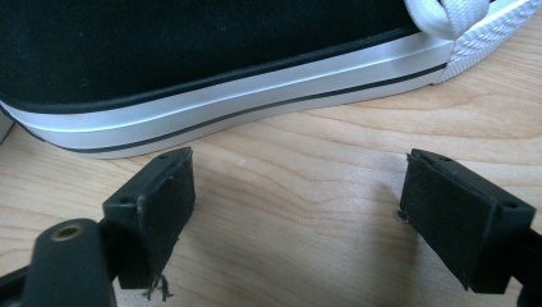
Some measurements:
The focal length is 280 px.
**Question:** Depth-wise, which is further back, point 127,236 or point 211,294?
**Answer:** point 211,294

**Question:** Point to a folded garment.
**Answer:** not in frame

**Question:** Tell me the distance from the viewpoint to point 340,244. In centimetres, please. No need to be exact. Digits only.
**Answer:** 10

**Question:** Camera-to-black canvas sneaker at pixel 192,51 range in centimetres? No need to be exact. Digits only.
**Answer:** 8

